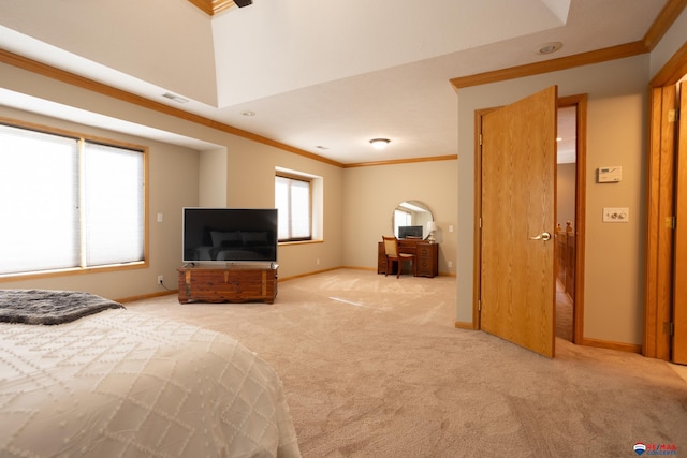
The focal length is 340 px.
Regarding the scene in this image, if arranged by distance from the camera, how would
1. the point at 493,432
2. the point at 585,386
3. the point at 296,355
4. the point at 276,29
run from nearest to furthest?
the point at 493,432 → the point at 585,386 → the point at 296,355 → the point at 276,29

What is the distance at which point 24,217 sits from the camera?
3.55 metres

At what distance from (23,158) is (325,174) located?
4795mm

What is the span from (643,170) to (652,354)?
1444mm

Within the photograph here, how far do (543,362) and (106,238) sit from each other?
483 cm

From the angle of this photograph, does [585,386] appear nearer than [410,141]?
Yes

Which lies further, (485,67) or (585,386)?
(485,67)

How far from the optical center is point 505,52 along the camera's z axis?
272 cm

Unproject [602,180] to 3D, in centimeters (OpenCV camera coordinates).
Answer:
(215, -40, 283)

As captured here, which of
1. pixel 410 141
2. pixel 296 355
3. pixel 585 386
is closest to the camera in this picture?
pixel 585 386

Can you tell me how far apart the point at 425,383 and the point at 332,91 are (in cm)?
283

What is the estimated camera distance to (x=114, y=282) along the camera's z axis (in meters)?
4.23

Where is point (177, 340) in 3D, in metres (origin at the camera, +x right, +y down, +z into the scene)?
(-0.56, 0.37, 1.15)

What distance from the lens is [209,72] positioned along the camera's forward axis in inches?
150

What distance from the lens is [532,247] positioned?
9.09 ft

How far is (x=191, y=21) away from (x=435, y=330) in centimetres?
384

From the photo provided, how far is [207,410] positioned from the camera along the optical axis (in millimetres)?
1007

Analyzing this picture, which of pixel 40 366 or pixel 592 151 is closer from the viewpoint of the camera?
pixel 40 366

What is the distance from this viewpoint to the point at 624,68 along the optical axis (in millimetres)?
2744

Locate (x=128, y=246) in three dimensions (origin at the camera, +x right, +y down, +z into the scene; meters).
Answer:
(-2.81, 0.22, 4.46)

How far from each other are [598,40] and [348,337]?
10.2ft

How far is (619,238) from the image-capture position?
2.79m

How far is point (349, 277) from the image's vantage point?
662 centimetres
